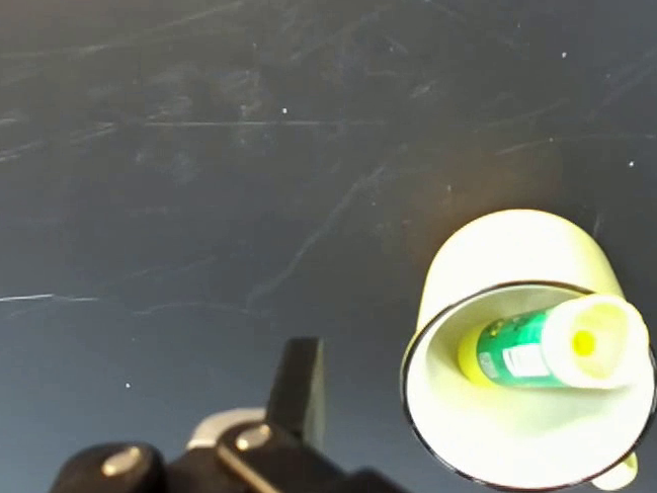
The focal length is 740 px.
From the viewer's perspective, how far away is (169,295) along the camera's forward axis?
15.15 inches

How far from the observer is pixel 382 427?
0.40m

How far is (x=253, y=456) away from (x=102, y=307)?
0.998 ft

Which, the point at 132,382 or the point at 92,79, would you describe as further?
the point at 132,382

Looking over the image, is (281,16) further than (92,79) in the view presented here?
No

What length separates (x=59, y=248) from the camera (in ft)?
1.26

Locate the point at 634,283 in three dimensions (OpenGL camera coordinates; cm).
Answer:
(14.3, -1.7, -33.6)

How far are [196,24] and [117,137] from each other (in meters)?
0.07

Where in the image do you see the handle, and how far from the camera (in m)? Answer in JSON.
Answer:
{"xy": [618, 472], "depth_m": 0.297}

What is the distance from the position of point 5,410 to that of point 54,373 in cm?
4.5

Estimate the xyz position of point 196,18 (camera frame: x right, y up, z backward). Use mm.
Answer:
(-55, 96, -324)

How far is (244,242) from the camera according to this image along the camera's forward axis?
36.4 cm

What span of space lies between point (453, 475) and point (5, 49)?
306 millimetres

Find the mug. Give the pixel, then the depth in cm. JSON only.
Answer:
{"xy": [520, 252], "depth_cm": 27.1}

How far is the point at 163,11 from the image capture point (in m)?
0.33

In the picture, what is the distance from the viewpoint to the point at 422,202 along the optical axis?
33.9 centimetres

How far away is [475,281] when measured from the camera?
264 mm

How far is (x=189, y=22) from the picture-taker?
0.33 metres

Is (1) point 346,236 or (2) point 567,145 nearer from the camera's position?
(2) point 567,145
